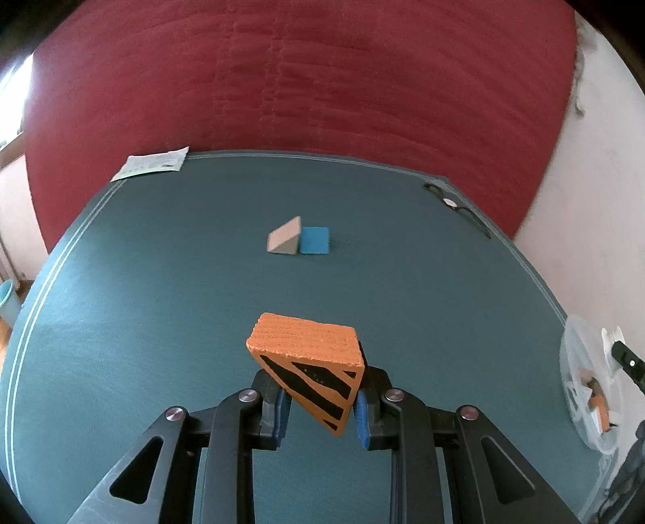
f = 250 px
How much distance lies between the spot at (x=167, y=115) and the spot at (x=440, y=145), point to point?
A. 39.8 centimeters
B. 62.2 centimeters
B.
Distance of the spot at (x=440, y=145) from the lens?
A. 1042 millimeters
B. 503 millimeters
B.
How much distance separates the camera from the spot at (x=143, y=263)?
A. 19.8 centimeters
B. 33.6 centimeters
A.
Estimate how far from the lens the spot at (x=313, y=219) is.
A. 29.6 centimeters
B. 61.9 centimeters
A.
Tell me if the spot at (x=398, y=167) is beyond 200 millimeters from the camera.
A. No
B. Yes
B.
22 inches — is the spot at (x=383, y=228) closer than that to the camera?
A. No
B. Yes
B.
